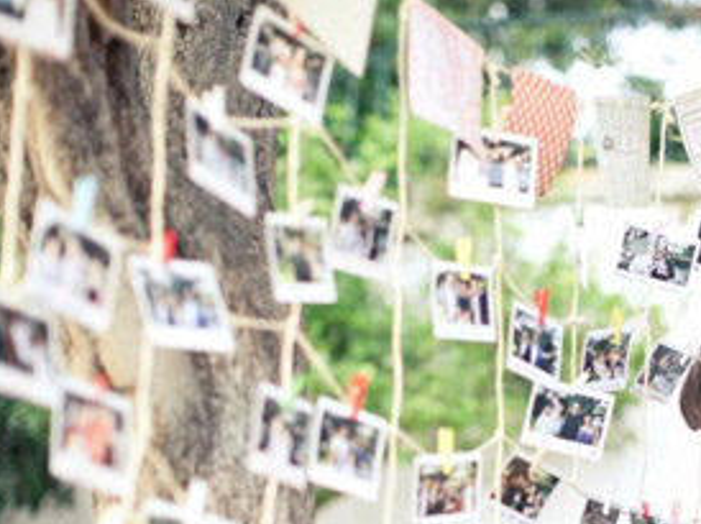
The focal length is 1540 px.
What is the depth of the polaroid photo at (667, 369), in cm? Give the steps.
Endpoints: (674, 345), (652, 400)
Real span: about 10.8 cm
Span in pixels = sqrt((674 - 652)^2 + (400 - 345)^2) = 59 px
Distance = focal length * real span / span in pixels = 1540 * 10.8 / 59 = 281.9 cm
